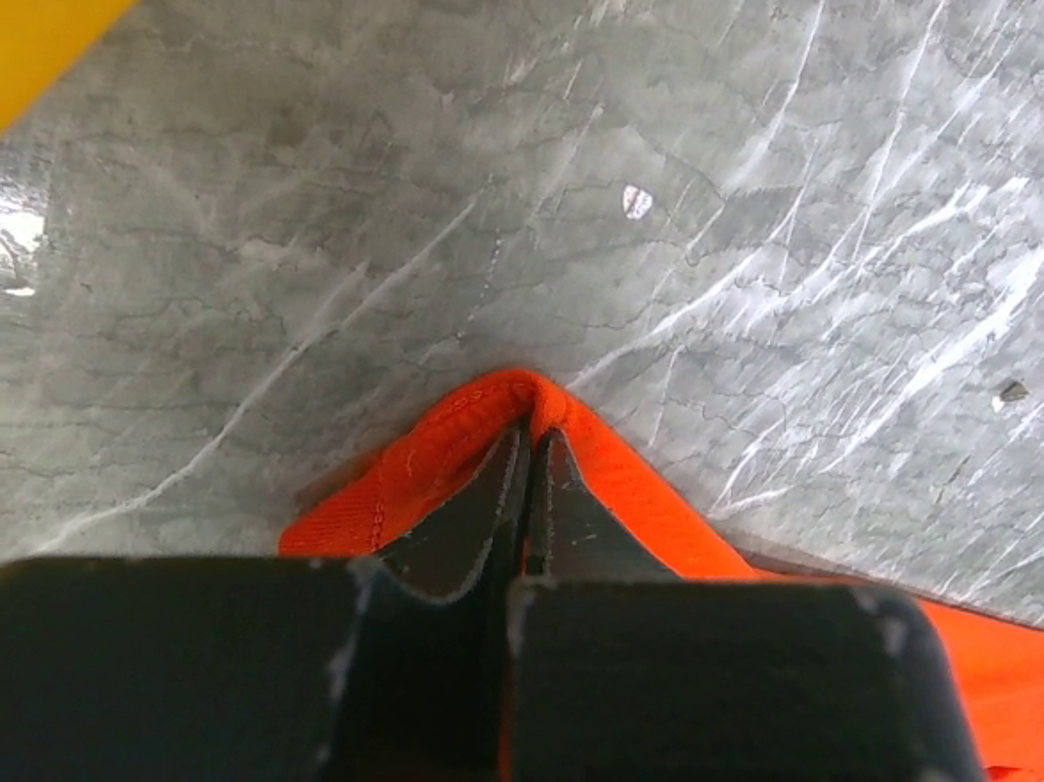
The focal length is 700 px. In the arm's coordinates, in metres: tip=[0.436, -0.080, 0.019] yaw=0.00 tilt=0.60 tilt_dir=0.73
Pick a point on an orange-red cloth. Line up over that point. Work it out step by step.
Orange-red cloth: at (1037, 706)
Where the gripper would land: (527, 427)
Gap right in the picture ≈ 0.327 m
Gap up in the picture ≈ -0.294 m
Picture right, in the arm's axes = (cos(yaw), sin(yaw)) = (cos(0.00), sin(0.00)) = (1.000, 0.000)
Picture up, in the arm's axes = (-sin(yaw), cos(yaw)) = (0.000, 1.000)
Move = gap right × picture right + gap up × picture up = 0.327 × (1.000, 0.000) + (-0.294) × (0.000, 1.000) = (0.327, -0.294) m
Goal = tip + move = (0.436, -0.080) + (0.327, -0.294) = (0.763, -0.374) m
Length of the move = √(0.327² + (-0.294)²) = 0.440 m
Lined up before moving (within 0.02 m)? 0.440 ≥ 0.02, so no
